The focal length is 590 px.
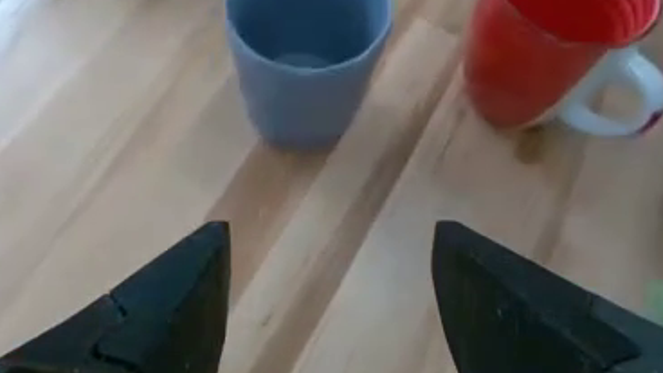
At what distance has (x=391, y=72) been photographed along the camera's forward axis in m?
0.401

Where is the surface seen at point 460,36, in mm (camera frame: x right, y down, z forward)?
(92, -108, 420)

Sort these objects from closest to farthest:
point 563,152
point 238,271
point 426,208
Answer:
point 238,271
point 426,208
point 563,152

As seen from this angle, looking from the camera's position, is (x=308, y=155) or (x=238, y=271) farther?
(x=308, y=155)

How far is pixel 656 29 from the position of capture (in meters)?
0.440

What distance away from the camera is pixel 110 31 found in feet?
1.295

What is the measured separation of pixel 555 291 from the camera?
0.080 meters

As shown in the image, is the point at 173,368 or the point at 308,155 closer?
the point at 173,368

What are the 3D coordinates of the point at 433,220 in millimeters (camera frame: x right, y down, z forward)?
(60, 20, 358)

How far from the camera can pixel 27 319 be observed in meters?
0.310

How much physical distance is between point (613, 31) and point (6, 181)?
0.367 meters

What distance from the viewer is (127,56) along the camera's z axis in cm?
38.7

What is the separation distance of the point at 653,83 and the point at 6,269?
1.184ft

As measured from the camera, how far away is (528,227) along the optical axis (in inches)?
14.27

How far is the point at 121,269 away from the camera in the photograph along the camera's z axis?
327 millimetres

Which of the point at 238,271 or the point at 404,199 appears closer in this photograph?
the point at 238,271

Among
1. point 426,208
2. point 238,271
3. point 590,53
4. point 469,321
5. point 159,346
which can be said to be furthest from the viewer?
point 426,208

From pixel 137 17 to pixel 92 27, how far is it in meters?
0.032

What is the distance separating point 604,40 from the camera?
343mm

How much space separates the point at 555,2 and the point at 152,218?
27.3 centimetres

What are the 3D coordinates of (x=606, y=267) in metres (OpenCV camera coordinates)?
(0.159, 0.047, 0.356)

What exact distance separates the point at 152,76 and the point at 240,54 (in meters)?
0.117
